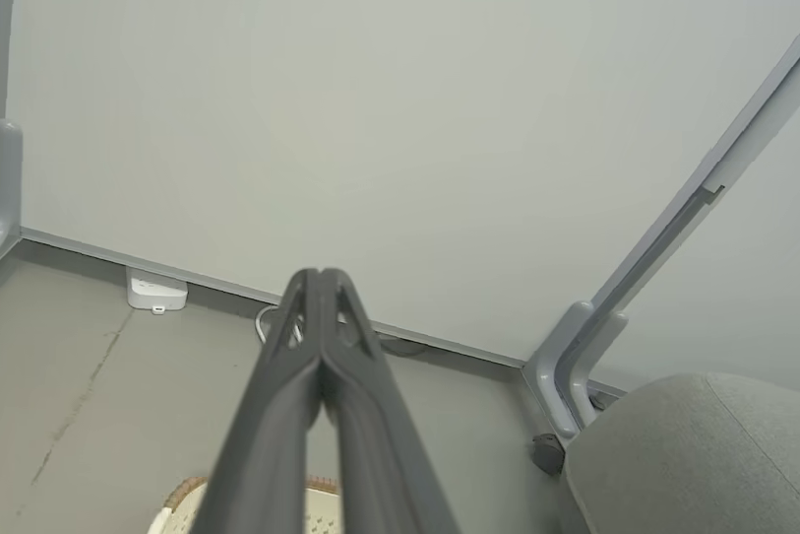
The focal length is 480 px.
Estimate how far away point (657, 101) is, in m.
0.67
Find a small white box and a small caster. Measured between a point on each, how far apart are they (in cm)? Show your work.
Small white box: at (156, 292), depth ≈ 80.8 cm
Small caster: at (545, 444), depth ≈ 82.5 cm
Gap in the image plane ≈ 71.8 cm
Depth gap = 82.5 - 80.8 = 1.7 cm
Total distance = sqrt(gap in the image plane^2 + depth gap^2) = sqrt(71.8^2 + 1.7^2) = 71.8 cm
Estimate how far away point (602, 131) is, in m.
0.69
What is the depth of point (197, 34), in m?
0.61
